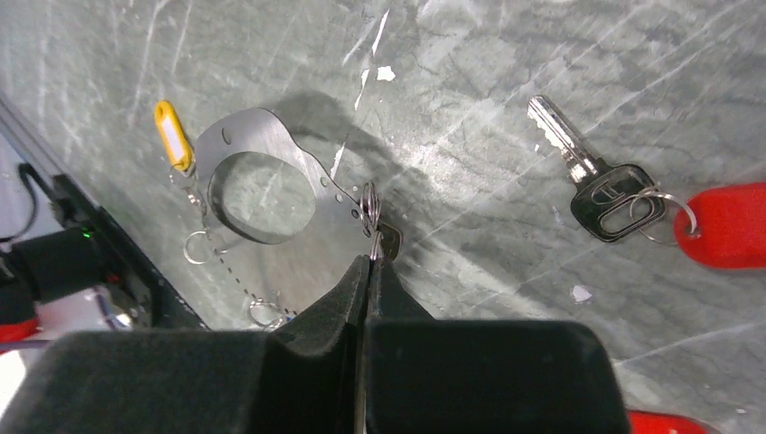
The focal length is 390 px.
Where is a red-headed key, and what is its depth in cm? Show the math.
Location: (727, 246)
Opposite edges: (719, 188), (719, 268)
Apparent size = 268 - 188 = 80 px
Actual size ≈ 2.2 cm
Distance from the camera = focal length · actual size / apparent size = 390 · 2.2 / 80 = 10.7 cm
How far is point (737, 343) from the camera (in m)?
0.116
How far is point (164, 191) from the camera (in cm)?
29.9
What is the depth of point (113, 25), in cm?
27.3
